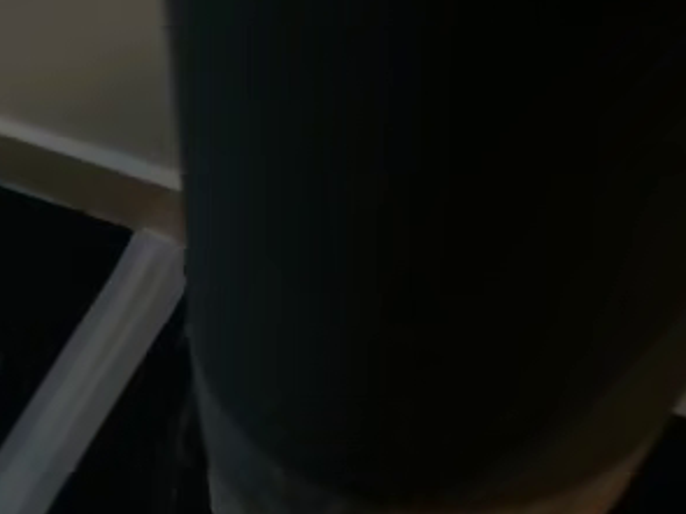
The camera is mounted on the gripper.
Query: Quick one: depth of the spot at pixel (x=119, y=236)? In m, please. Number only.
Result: 0.916
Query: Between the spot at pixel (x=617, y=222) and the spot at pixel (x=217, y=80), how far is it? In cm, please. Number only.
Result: 2.0
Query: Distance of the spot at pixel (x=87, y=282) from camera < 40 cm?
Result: nope
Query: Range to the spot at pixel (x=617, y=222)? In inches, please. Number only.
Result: 1.7
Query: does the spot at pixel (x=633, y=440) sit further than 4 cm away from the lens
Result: yep
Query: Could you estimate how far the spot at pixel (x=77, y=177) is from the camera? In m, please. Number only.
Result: 0.895
